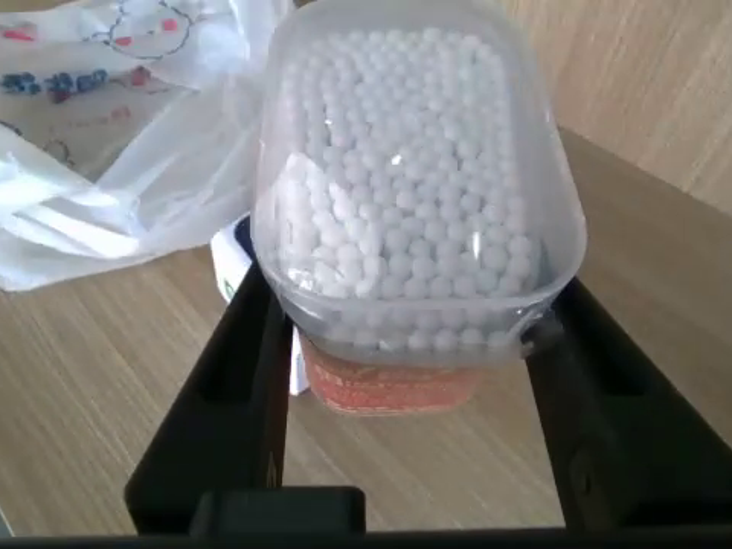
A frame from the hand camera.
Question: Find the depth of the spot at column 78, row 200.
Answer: About 252 millimeters.

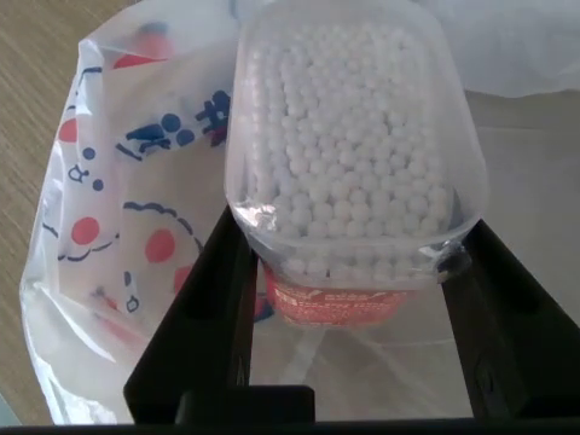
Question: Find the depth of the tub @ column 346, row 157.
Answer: About 87 millimeters.

